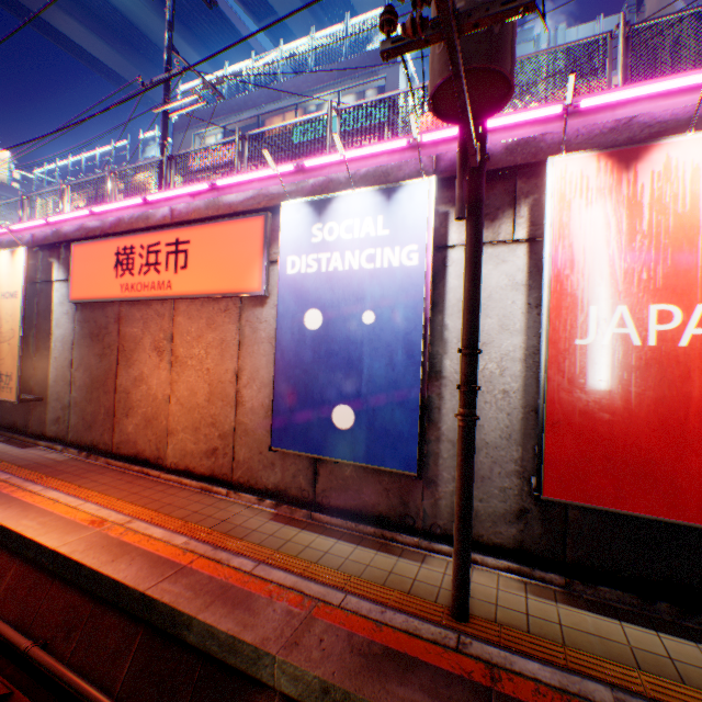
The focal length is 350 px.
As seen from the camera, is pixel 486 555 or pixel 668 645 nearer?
pixel 668 645

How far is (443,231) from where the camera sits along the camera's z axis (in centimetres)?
568

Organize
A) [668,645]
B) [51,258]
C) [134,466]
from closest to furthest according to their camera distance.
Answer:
[668,645], [134,466], [51,258]

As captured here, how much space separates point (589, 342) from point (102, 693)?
277 inches

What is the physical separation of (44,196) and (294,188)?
44.3 m

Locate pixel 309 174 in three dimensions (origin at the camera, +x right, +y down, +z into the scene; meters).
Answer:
(-0.84, -3.61, 7.20)

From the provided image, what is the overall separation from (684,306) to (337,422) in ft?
15.2

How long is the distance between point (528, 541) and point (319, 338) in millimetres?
4355

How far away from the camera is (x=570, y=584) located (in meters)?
4.73

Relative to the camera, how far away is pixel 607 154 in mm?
4266

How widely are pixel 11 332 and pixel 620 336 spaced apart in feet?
46.6

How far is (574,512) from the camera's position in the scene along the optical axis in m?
4.86

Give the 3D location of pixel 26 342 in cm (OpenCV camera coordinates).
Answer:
(-1014, -26, 1098)

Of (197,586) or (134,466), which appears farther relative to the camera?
(134,466)

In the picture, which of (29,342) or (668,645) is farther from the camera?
(29,342)

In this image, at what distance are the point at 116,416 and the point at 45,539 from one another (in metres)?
4.03

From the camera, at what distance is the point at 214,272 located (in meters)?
7.59

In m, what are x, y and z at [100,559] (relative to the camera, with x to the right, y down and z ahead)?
(-3.55, 2.96, 4.96)

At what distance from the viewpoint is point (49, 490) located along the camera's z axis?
7172 mm

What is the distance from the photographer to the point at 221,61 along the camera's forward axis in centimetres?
3484

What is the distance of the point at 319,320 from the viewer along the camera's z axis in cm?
586

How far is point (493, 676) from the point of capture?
3.40 metres

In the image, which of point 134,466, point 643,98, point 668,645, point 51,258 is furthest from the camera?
point 51,258
